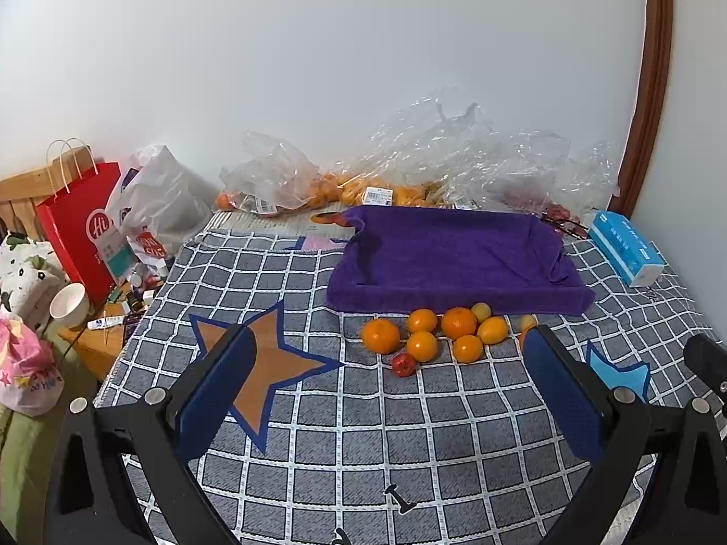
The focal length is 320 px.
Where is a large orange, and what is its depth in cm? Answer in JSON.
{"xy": [458, 321], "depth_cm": 35.4}
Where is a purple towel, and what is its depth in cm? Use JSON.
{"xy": [405, 260], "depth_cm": 48.0}
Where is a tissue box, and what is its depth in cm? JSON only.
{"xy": [631, 255], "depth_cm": 43.8}
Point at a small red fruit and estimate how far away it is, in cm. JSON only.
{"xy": [402, 364], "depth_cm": 31.1}
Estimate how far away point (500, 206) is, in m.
0.587
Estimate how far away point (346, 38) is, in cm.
52.8
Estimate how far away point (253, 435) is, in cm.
23.6
